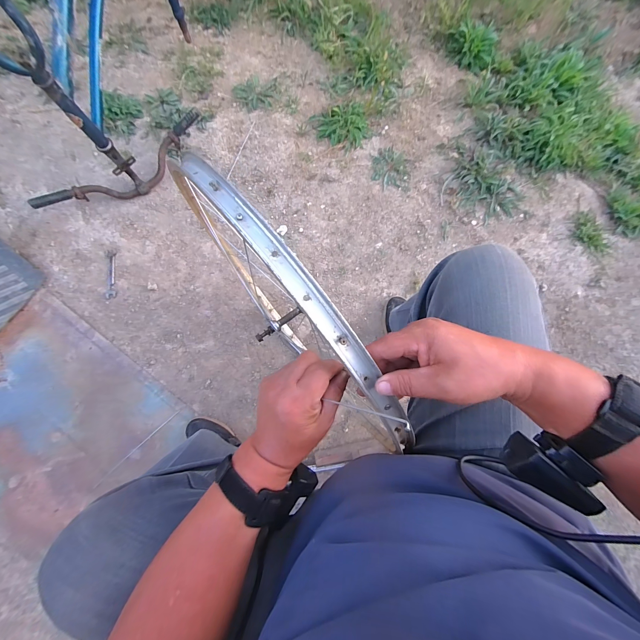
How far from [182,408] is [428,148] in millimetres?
1147

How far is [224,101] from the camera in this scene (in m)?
0.945

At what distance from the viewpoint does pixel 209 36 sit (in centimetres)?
98.1

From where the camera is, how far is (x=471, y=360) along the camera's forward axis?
0.224 metres

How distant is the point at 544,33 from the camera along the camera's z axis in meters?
1.055

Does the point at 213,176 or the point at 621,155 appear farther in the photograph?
the point at 621,155

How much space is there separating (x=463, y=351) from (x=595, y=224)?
1041 millimetres

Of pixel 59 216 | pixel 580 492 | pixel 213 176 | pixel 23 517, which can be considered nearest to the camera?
pixel 580 492

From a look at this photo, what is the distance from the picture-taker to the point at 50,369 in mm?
772

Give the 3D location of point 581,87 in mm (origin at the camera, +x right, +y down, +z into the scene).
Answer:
(908, -807, 967)

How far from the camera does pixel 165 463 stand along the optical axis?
519 mm

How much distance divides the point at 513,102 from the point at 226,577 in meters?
1.465

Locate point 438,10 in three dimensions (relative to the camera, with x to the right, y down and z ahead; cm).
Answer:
(43.9, -114.8, 103.4)

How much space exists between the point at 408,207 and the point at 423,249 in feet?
0.502

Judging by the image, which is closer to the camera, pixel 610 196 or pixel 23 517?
pixel 23 517

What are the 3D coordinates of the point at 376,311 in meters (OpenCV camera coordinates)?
(0.171, -0.025, 0.836)

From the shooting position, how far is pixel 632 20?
1.045 metres

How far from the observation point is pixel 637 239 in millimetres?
892

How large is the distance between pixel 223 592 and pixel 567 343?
1.020 meters

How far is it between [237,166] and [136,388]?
0.732m

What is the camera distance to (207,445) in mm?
609

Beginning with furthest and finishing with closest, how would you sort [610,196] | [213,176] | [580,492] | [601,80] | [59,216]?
1. [601,80]
2. [610,196]
3. [59,216]
4. [213,176]
5. [580,492]

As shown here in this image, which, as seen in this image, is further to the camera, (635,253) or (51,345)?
(635,253)
